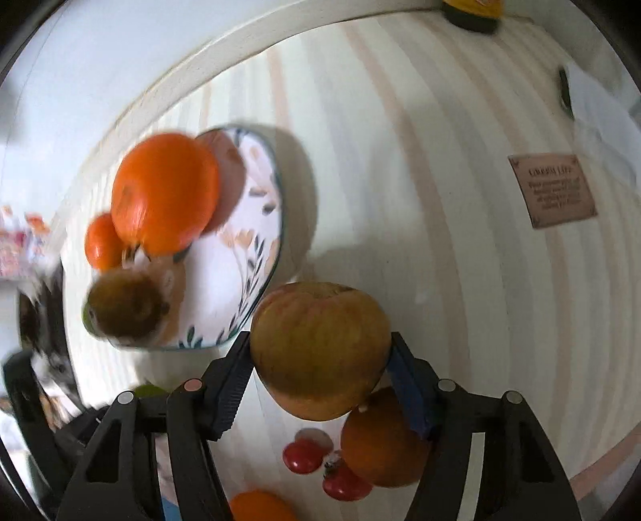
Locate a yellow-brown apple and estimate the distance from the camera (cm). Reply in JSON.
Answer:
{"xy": [321, 345], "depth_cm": 8.2}

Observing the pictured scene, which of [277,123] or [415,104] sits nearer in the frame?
[415,104]

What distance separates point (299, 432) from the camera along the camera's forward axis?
0.470 feet

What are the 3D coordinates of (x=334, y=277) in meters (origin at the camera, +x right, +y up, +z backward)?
(0.009, -0.003, -0.142)

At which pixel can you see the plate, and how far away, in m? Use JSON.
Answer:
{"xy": [236, 257], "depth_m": 0.155}

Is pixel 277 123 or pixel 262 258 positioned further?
pixel 277 123

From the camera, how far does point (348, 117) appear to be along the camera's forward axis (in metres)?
0.14

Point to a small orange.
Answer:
[257,507]

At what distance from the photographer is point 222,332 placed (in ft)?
0.46

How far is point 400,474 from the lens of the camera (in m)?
0.07

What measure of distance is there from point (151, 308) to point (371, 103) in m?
0.22

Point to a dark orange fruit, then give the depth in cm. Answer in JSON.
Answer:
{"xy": [383, 441], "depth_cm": 8.3}

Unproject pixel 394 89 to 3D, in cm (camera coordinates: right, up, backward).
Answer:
(5.4, 13.0, -13.4)

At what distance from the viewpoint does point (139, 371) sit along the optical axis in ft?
0.68

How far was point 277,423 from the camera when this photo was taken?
0.15 metres

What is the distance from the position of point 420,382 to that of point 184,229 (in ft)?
0.44

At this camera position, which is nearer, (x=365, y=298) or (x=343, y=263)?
(x=365, y=298)

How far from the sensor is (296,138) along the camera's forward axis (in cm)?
15.6

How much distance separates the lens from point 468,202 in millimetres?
118

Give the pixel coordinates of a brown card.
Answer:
[555, 190]

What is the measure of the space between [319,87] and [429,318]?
0.596 feet

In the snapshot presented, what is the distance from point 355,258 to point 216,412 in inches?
4.15
